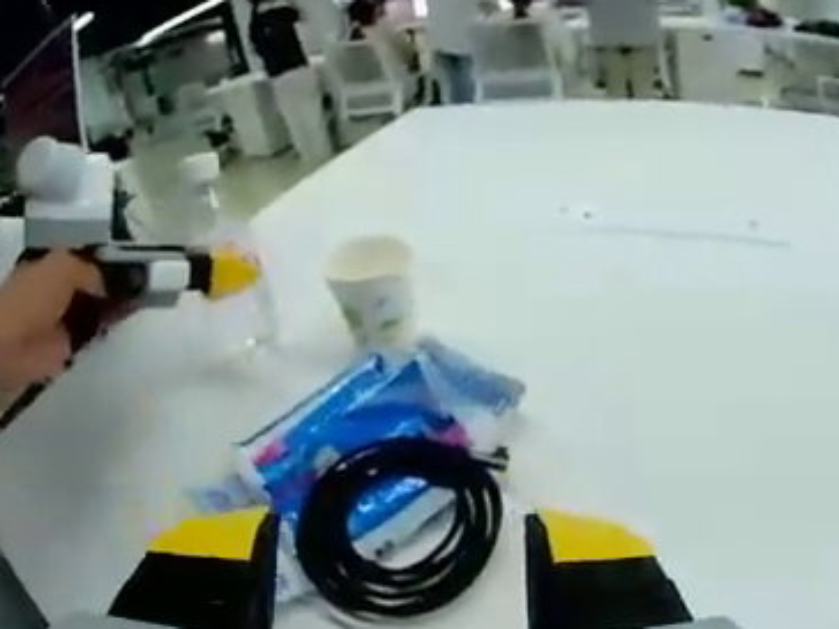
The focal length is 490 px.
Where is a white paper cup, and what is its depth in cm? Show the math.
Location: (369, 273)
Endpoints: (333, 293), (412, 290)
Span in pixels = √((412 − 333)² + (293 − 290)²) = 79 px
Real span ≈ 5.9 cm
Depth = focal length × real span / span in pixels = 490 × 5.9 / 79 = 36.6 cm
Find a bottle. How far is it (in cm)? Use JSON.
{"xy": [231, 332], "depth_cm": 48.6}
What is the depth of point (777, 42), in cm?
215.3
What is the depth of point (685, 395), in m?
0.29
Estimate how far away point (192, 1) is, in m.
4.32
